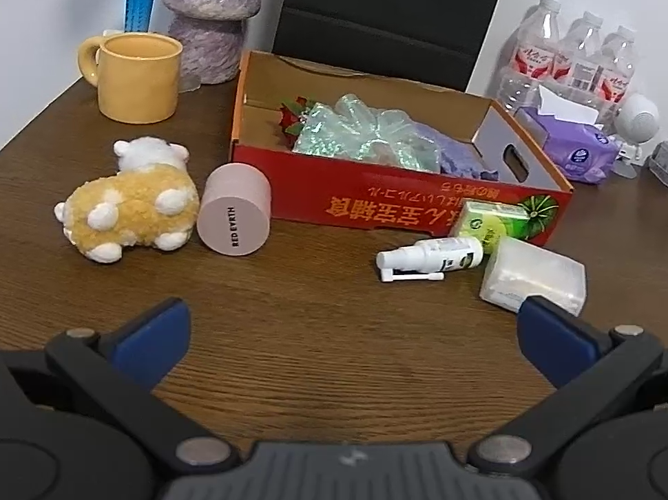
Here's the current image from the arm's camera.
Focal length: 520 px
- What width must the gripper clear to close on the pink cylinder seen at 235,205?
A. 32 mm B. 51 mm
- B
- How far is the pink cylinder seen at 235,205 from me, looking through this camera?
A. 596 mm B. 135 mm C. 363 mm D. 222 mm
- C
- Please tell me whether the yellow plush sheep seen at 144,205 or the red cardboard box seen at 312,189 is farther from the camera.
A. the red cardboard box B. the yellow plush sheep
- A
